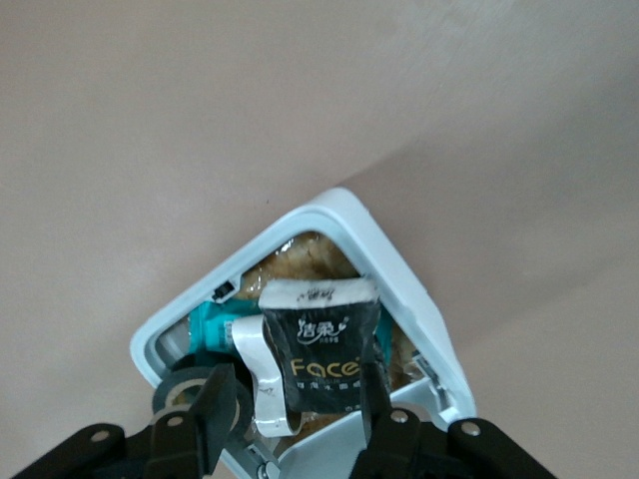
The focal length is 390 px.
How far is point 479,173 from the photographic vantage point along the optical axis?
10.98 inches

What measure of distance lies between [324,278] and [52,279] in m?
0.308

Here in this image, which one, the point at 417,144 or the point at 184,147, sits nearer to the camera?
the point at 417,144

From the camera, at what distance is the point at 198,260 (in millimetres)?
332

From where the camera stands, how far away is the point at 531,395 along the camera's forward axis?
31.8 centimetres

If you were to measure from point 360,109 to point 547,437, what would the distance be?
0.314m

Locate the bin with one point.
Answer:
(389, 259)

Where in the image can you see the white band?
(258, 374)

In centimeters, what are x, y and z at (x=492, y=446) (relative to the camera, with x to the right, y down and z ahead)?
(4.4, 5.2, 9.8)

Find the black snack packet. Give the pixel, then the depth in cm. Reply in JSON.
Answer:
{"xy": [324, 349], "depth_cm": 16.7}

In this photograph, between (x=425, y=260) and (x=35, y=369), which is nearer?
(x=425, y=260)

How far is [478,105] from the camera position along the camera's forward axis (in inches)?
10.52

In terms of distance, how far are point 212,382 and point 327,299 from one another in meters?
0.055

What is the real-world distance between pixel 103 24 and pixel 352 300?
0.961 ft

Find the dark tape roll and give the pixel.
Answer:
(191, 389)

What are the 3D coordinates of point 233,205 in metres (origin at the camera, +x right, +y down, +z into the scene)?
(-0.072, -0.029, 0.314)

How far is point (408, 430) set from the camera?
0.108 meters

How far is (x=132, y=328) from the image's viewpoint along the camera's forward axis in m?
0.359

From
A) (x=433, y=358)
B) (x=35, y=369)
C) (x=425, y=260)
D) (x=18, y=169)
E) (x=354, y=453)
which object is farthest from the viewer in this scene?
(x=35, y=369)

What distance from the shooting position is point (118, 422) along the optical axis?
39.2 cm

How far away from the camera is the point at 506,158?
0.273 metres
